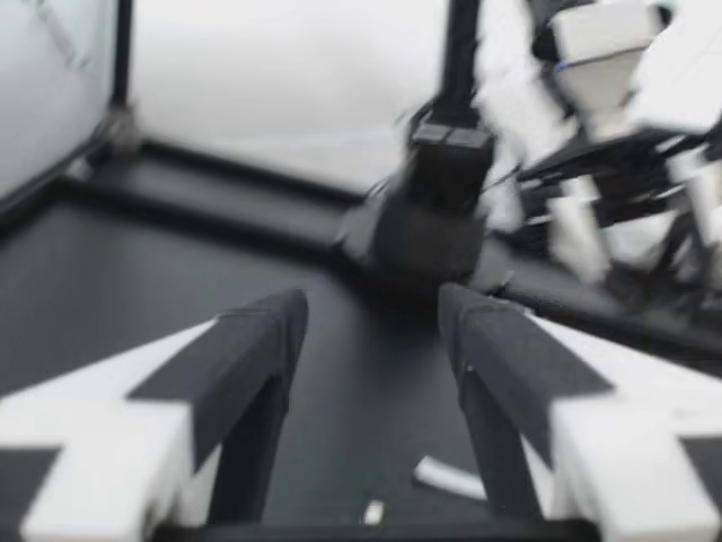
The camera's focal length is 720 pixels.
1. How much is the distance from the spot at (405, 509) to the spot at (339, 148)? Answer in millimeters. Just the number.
663
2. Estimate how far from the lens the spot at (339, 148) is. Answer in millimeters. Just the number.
1070
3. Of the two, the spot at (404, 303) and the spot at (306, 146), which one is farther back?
spot at (306, 146)
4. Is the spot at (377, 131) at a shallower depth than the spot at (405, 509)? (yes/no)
no
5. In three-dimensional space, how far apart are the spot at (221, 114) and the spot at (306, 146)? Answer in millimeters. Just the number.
130
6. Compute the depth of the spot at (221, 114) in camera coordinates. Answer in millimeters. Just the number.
994
